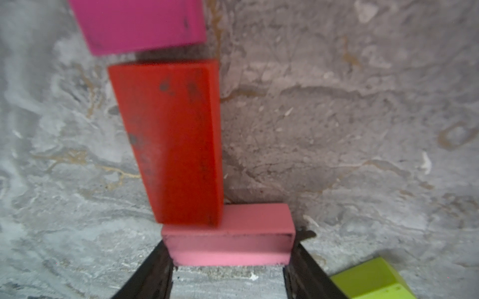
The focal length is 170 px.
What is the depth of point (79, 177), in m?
0.08
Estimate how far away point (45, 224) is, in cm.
9.7
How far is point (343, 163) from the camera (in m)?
0.07
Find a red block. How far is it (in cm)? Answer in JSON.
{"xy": [167, 95], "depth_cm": 4.6}
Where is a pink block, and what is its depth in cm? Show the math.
Position in the image: (251, 239)
Edges: (162, 236), (295, 233)
Apparent size = √((295 - 162)² + (236 - 233)²) = 133 px
Physical size ≈ 5.8 cm
Depth = focal length · physical size / apparent size = 170 · 5.8 / 133 = 7.4 cm
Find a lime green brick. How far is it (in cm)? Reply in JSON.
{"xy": [371, 280], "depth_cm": 10.1}
